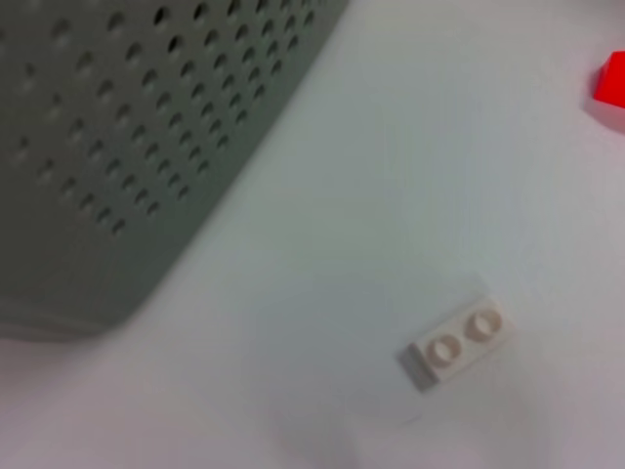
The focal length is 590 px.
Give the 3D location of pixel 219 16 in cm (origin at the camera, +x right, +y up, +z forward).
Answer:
(-2.1, 5.5, 14.8)

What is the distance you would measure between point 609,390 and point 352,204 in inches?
4.15

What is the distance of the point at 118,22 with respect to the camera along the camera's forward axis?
11.9cm

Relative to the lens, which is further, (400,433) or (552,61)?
(552,61)

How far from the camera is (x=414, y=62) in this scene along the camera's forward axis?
234 mm

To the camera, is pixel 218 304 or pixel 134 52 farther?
pixel 218 304

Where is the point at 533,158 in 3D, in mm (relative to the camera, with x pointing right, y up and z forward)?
(83, 29, 219)

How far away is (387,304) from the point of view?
20.8cm

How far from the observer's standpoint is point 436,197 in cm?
21.8

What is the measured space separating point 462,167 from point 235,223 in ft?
0.283

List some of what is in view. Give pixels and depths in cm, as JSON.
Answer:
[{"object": "white block", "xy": [455, 348], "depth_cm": 19.7}]

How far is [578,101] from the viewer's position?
22.4 cm

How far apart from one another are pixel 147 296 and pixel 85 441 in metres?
0.052

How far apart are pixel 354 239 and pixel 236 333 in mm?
54

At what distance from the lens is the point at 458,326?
19.9cm

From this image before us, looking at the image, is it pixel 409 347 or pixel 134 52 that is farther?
pixel 409 347

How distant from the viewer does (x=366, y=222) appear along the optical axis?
217 mm

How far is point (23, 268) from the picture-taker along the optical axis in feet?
0.451
